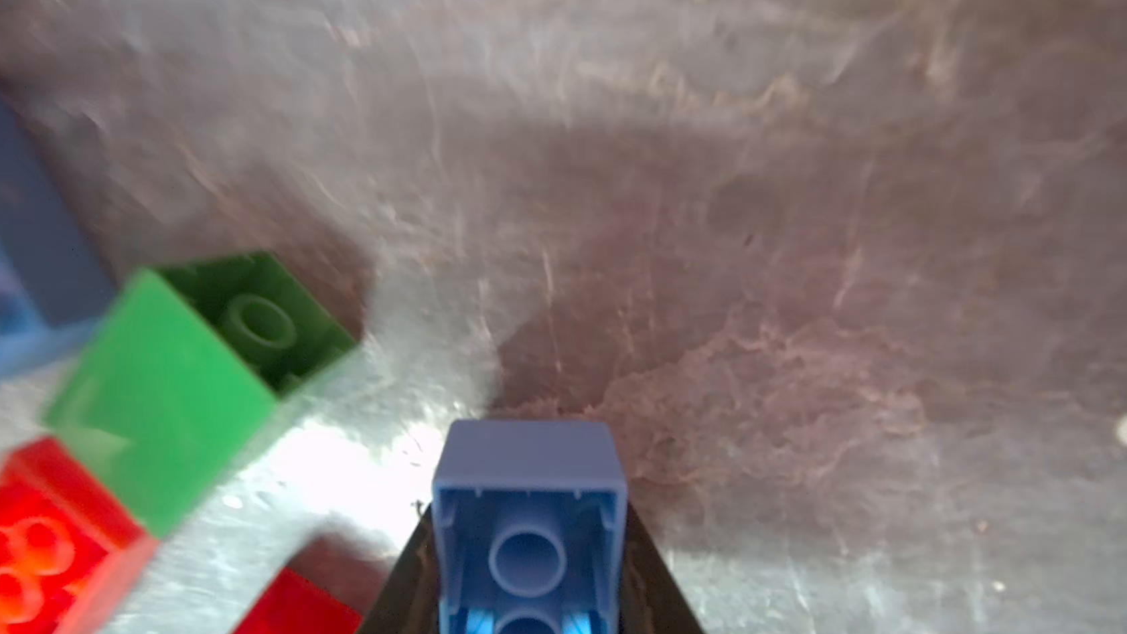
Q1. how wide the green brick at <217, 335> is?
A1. 32 mm

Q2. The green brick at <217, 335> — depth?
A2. 79 mm

